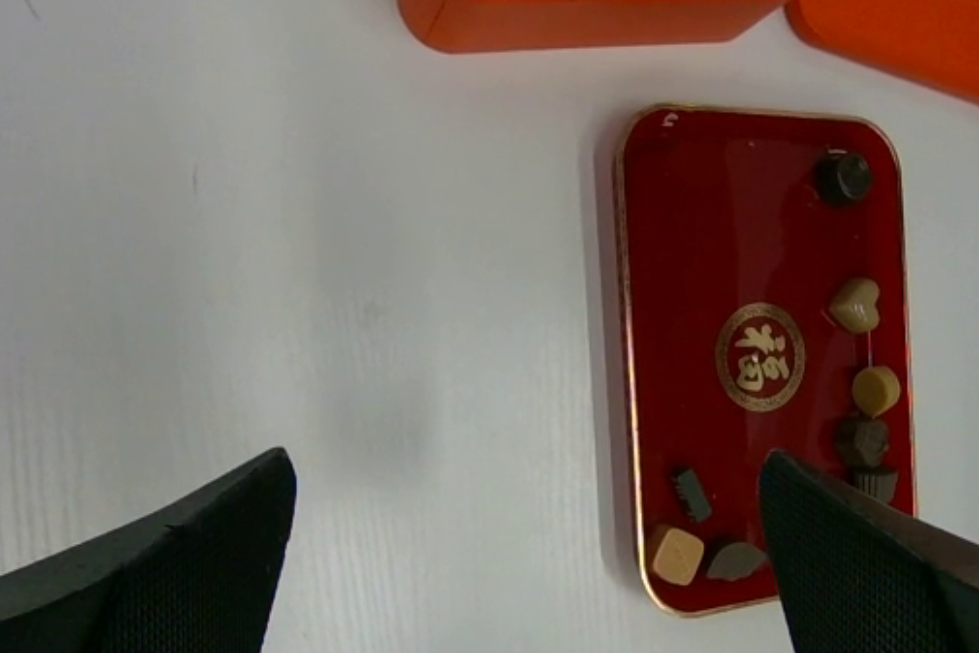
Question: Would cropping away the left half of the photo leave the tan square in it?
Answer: yes

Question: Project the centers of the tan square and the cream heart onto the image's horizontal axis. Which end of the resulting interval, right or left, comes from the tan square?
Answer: left

